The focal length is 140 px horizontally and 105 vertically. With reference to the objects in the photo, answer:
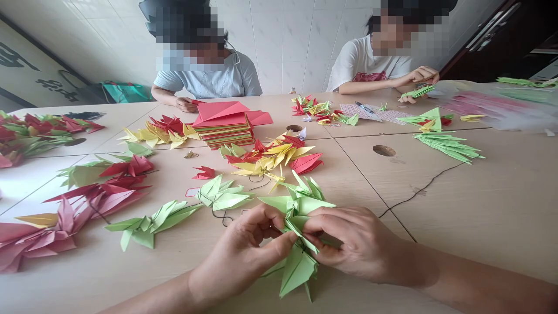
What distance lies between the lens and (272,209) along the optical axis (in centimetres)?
15.9

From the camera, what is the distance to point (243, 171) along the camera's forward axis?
11.65 inches

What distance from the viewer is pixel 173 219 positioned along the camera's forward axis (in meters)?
0.231

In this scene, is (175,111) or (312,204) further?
(175,111)

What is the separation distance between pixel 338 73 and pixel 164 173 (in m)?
0.957

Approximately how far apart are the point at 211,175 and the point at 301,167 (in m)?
0.199

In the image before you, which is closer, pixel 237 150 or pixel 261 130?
pixel 237 150

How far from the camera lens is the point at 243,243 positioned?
5.56 inches

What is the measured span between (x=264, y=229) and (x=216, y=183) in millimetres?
136

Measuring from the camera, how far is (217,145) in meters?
0.395

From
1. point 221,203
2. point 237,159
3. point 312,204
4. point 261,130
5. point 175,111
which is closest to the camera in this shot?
point 312,204

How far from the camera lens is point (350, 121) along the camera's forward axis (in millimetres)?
463

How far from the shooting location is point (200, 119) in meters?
0.337

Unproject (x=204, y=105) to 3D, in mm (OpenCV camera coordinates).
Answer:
(-207, -204, 403)

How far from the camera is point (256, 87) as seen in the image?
76.3 centimetres

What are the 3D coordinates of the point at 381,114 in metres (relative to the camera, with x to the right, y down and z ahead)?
(0.416, -0.224, 0.534)

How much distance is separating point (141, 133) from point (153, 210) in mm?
340

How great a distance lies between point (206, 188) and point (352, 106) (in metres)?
0.673

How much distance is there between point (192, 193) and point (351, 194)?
31.6cm

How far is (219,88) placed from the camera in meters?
0.701

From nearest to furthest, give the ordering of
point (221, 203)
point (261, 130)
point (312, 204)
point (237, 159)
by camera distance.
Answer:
point (312, 204) → point (221, 203) → point (237, 159) → point (261, 130)

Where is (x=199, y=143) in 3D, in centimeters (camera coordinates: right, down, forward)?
(-23.4, -5.8, 43.1)
